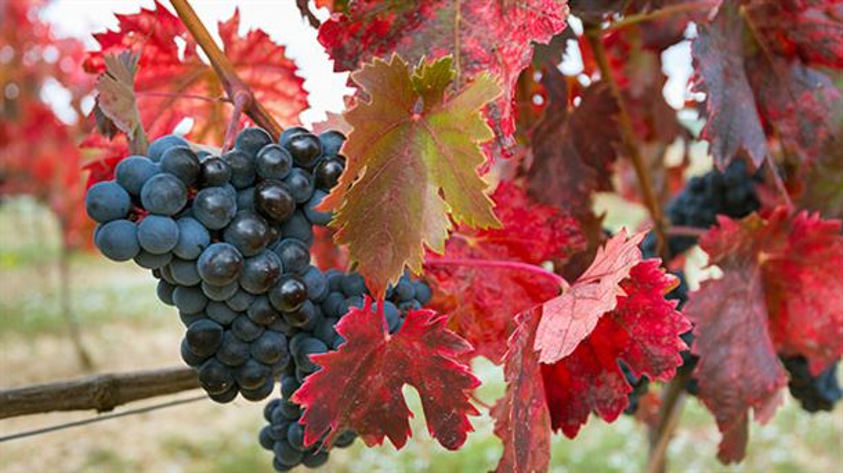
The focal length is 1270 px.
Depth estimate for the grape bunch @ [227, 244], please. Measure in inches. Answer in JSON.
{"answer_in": 18}
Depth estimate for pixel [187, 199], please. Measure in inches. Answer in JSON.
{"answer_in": 18}
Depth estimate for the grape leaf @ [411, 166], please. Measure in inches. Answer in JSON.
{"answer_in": 18}
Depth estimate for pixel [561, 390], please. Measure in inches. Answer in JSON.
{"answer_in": 21}
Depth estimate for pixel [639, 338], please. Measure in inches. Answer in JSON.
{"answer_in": 20}
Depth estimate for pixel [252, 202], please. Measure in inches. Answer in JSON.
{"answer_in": 18}
